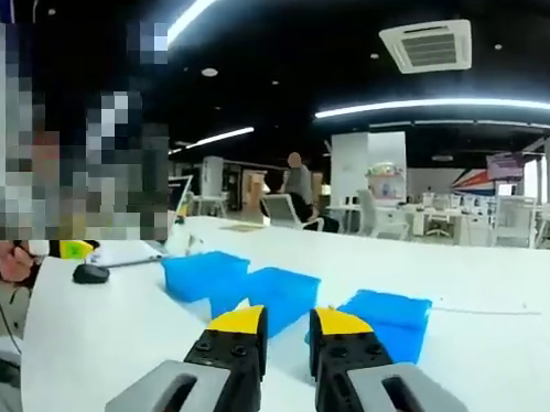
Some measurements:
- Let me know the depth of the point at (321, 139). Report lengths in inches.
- Roughly 183.1 in.
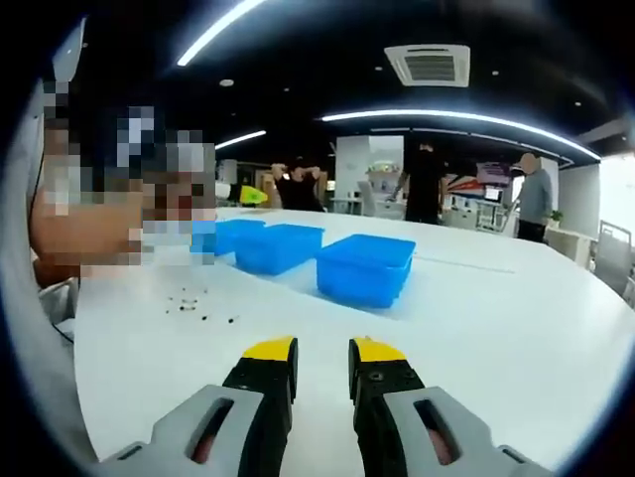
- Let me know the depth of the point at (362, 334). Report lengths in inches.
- Roughly 7.7 in.
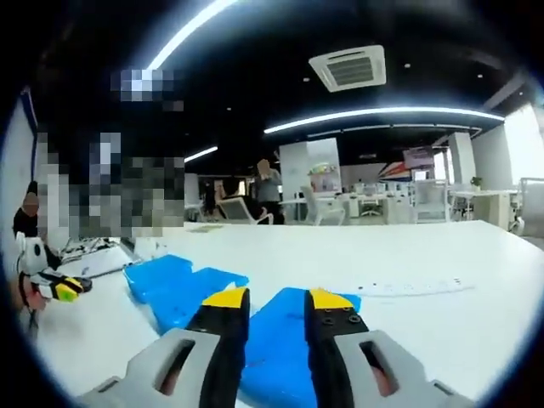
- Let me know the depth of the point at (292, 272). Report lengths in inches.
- Roughly 16.9 in.
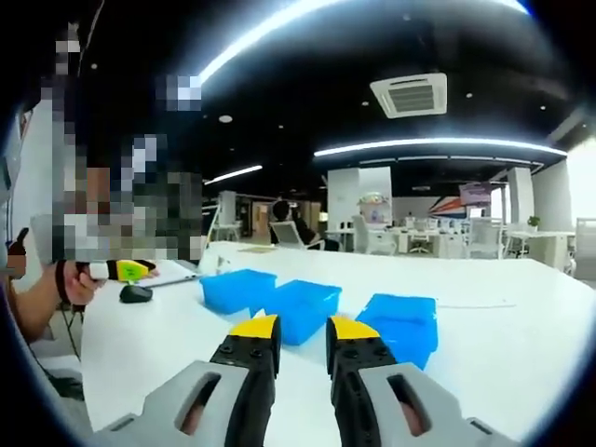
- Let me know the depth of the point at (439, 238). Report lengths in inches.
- Roughly 95.9 in.
